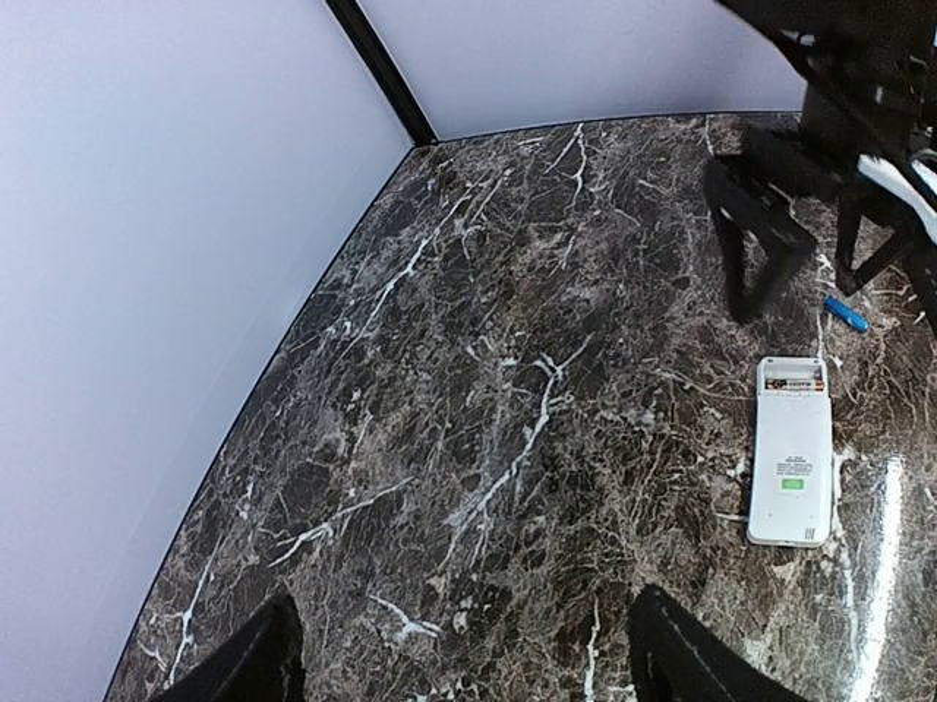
How far does the hand have to reach forward to get level with the blue battery? Use millimeters.
Answer: about 248mm
Left or right of the gripper: the blue battery?
Answer: right
